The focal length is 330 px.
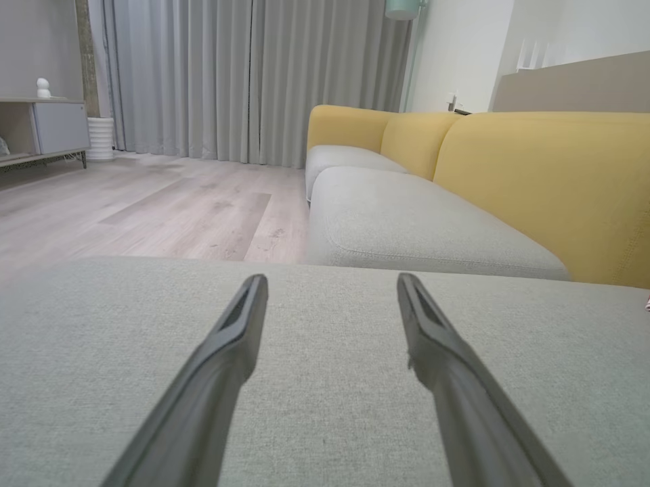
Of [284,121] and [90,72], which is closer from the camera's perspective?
[90,72]

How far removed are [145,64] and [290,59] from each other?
141.7cm

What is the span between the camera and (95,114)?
281.2 centimetres

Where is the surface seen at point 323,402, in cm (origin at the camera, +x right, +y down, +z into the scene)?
(-0.1, 11.4, 23.1)

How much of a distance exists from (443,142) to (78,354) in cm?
167.7

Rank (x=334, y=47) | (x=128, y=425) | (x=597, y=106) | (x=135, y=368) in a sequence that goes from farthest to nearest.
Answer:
(x=334, y=47) → (x=597, y=106) → (x=135, y=368) → (x=128, y=425)

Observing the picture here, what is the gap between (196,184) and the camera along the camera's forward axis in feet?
7.956

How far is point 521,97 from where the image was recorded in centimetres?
152.7

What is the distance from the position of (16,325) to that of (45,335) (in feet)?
0.133

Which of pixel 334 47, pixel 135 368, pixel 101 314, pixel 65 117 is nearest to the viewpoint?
pixel 135 368

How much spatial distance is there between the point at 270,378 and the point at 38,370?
0.174 meters

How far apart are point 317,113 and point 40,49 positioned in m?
2.097

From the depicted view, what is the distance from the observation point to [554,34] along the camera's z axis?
1663 mm

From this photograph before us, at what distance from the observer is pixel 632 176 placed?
2.145ft

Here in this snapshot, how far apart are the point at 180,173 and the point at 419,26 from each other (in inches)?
100.23

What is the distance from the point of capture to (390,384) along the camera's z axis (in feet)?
0.825

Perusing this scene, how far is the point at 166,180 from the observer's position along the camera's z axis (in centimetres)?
244.0

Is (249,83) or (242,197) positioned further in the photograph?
(249,83)

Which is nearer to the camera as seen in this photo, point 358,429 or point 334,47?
point 358,429

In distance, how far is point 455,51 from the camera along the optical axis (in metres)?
2.261

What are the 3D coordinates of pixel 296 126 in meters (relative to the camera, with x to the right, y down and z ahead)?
(-0.296, -1.238, 3.555)

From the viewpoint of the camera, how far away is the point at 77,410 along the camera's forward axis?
0.686ft

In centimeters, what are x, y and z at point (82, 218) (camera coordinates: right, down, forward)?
(-115.9, -12.2, 157.1)
